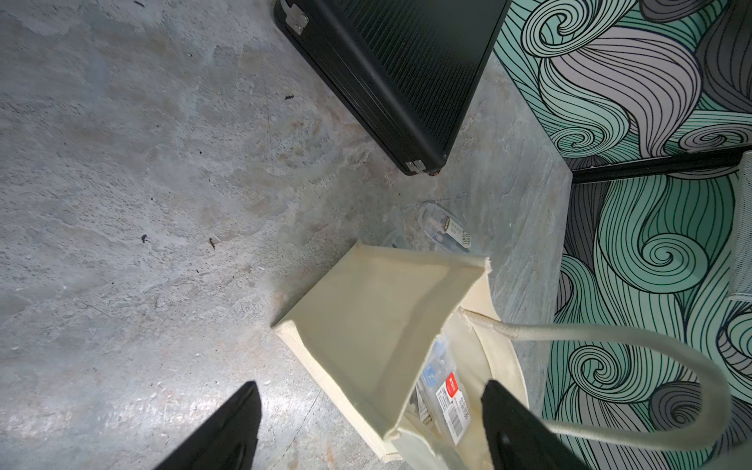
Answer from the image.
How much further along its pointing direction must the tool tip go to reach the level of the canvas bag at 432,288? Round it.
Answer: Around 9 centimeters
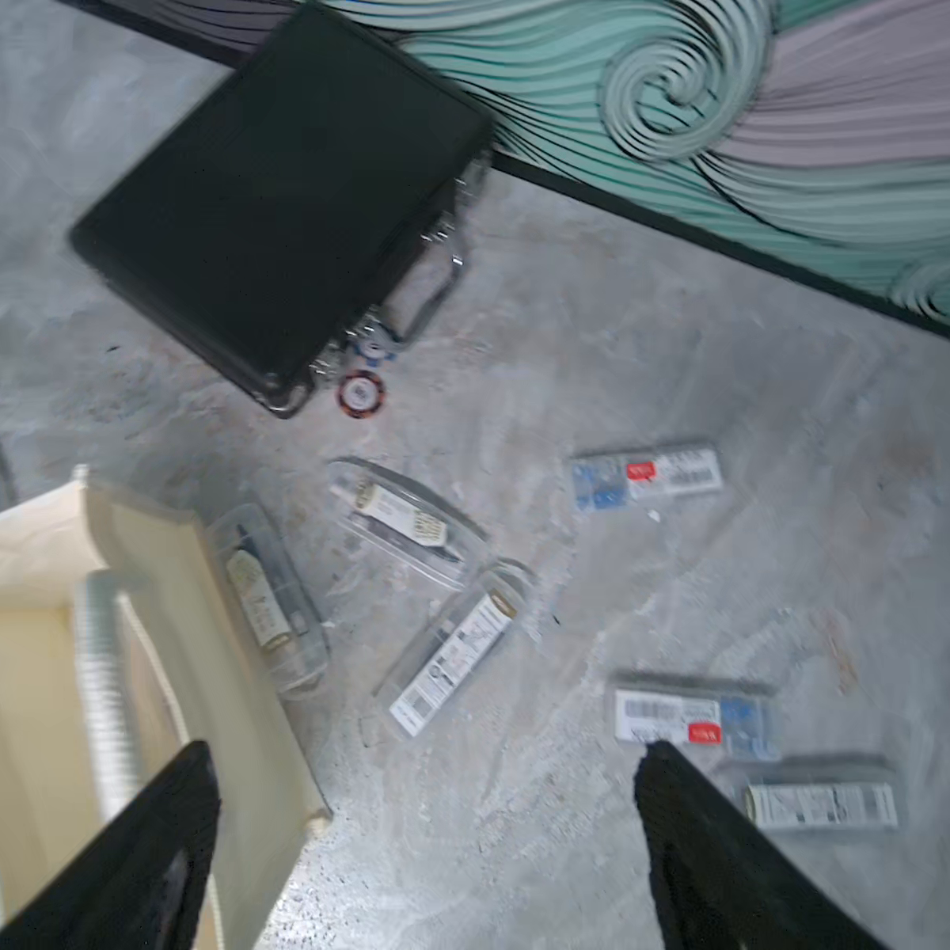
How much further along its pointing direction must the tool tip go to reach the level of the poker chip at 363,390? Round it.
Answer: Around 37 centimeters
